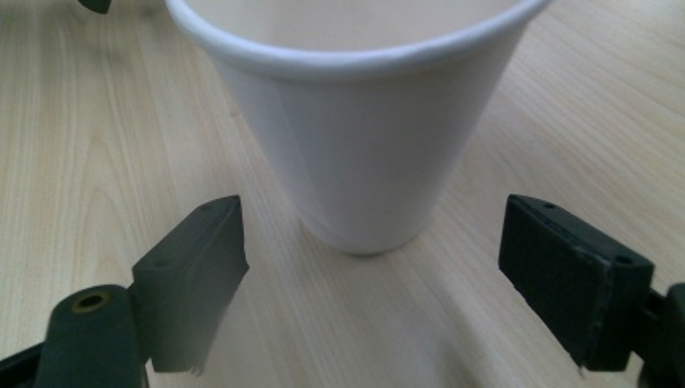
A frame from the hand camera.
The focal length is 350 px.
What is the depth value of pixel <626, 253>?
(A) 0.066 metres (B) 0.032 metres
A
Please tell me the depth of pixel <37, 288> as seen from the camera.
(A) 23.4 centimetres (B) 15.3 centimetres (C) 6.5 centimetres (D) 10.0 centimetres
B
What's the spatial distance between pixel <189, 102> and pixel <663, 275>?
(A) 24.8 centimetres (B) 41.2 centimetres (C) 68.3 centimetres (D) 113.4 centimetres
A
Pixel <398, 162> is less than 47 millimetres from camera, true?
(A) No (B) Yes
A
